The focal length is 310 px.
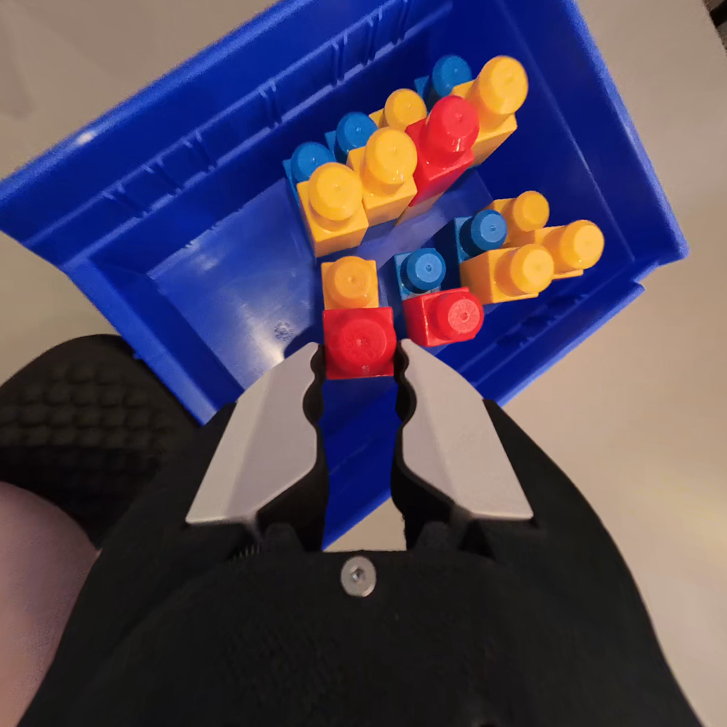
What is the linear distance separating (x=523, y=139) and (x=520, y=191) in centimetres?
3.4

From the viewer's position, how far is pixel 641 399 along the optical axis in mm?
307

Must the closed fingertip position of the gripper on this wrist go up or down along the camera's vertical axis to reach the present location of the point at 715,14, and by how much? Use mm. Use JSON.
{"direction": "up", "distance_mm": 1084}

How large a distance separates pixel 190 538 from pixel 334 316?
91 millimetres

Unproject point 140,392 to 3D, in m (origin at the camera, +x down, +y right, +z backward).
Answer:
(0.020, -0.157, -0.215)

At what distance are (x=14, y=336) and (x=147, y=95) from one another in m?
0.203

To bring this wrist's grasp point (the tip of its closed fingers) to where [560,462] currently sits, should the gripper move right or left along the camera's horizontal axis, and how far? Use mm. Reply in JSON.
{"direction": "right", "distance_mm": 195}

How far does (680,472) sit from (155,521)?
47.6 cm

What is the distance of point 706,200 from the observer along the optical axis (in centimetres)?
29.3

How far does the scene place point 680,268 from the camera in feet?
0.974

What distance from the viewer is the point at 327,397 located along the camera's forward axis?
0.253 metres

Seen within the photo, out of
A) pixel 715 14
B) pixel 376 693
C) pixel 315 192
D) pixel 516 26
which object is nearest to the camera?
pixel 376 693

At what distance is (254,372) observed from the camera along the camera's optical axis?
0.797 ft

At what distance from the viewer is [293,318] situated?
0.244 metres

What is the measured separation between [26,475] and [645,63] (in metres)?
0.591

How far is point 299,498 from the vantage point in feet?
0.228

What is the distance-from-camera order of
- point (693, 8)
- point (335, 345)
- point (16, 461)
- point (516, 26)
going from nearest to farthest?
point (335, 345), point (516, 26), point (16, 461), point (693, 8)

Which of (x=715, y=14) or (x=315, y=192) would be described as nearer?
(x=315, y=192)

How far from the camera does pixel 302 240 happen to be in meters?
0.238

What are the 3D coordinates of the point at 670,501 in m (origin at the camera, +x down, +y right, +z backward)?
(0.150, 0.334, -0.331)

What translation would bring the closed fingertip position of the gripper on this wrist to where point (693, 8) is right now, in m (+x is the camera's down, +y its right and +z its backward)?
(-0.307, 0.293, -0.124)

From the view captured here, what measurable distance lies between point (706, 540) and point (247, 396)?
0.534m

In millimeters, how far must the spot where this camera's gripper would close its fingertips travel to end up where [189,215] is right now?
154

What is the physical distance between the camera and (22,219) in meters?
0.135

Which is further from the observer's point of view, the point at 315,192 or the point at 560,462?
the point at 560,462

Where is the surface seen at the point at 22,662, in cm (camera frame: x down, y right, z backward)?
(17.8, -20.3, -18.2)

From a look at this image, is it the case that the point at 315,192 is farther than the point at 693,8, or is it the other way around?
the point at 693,8
